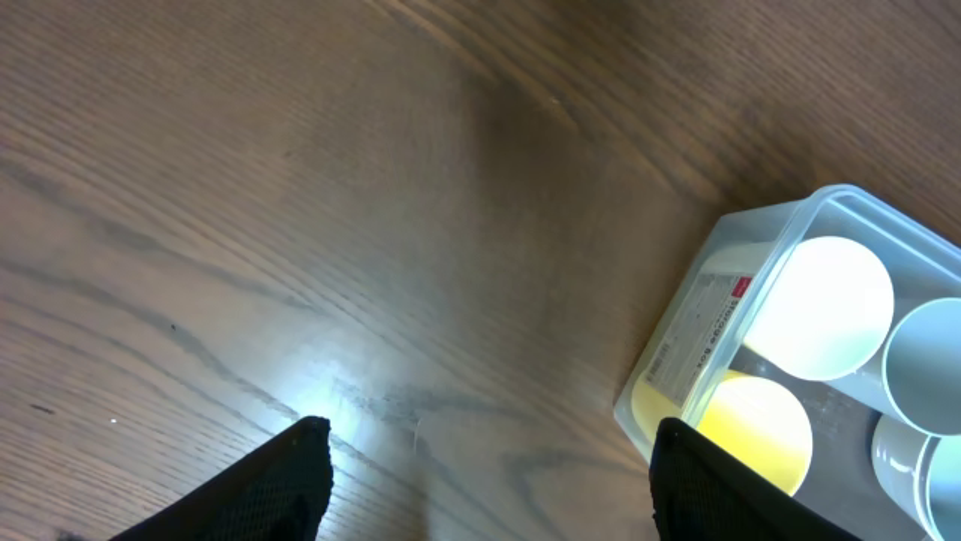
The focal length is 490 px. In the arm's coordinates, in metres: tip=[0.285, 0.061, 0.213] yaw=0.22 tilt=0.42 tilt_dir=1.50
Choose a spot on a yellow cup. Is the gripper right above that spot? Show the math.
Yellow cup: pixel (756, 421)
Going straight down, the gripper lands at: (437, 304)
Error right in the picture ~ 0.164 m
Error up in the picture ~ -0.052 m
Picture right, in the arm's axes = (cos(yaw), sin(yaw)) = (cos(0.22), sin(0.22)) = (0.976, 0.218)
Picture up, in the arm's axes = (-sin(yaw), cos(yaw)) = (-0.218, 0.976)
Move = error right * picture right + error up * picture up = 0.164 * (0.976, 0.218) + (-0.052) * (-0.218, 0.976) = (0.171, -0.015) m
New position = tip + move = (0.285, 0.061) + (0.171, -0.015) = (0.456, 0.046) m
Distance to move = sqrt(0.171**2 + (-0.015)**2) = 0.172 m
Lined up (within 0.02 m)? 0.172 >= 0.02, so no
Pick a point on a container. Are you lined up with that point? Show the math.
Container: pixel (692, 347)
Going straight down, the gripper lands at: (437, 304)
Error right in the picture ~ 0.138 m
Error up in the picture ~ -0.016 m
Picture right, in the arm's axes = (cos(yaw), sin(yaw)) = (cos(0.22), sin(0.22)) = (0.976, 0.218)
Picture up, in the arm's axes = (-sin(yaw), cos(yaw)) = (-0.218, 0.976)
Move = error right * picture right + error up * picture up = 0.138 * (0.976, 0.218) + (-0.016) * (-0.218, 0.976) = (0.138, 0.014) m
New position = tip + move = (0.285, 0.061) + (0.138, 0.014) = (0.423, 0.075) m
Distance to move = sqrt(0.138**2 + 0.014**2) = 0.139 m
Lined up (within 0.02 m)? 0.139 >= 0.02, so no
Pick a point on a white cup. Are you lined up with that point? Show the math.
White cup: pixel (916, 459)
Going straight down, the gripper lands at: (437, 304)
Error right in the picture ~ 0.302 m
Error up in the picture ~ -0.094 m
Picture right, in the arm's axes = (cos(yaw), sin(yaw)) = (cos(0.22), sin(0.22)) = (0.976, 0.218)
Picture up, in the arm's axes = (-sin(yaw), cos(yaw)) = (-0.218, 0.976)
Move = error right * picture right + error up * picture up = 0.302 * (0.976, 0.218) + (-0.094) * (-0.218, 0.976) = (0.315, -0.026) m
New position = tip + move = (0.285, 0.061) + (0.315, -0.026) = (0.600, 0.035) m
Distance to move = sqrt(0.315**2 + (-0.026)**2) = 0.316 m
Lined up (within 0.02 m)? 0.316 >= 0.02, so no
